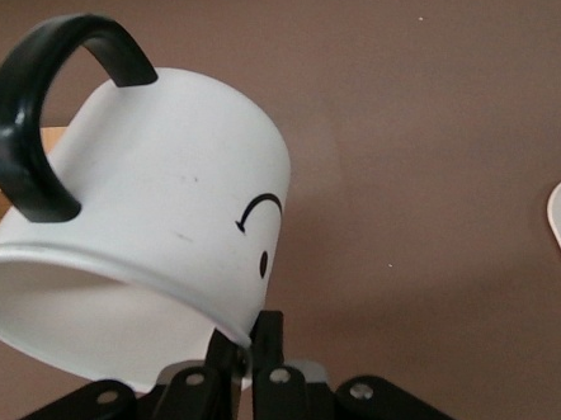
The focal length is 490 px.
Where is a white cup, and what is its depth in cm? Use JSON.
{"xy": [130, 249], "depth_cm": 12.3}
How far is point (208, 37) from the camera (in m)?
0.480
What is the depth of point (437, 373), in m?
0.422
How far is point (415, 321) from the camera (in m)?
0.429
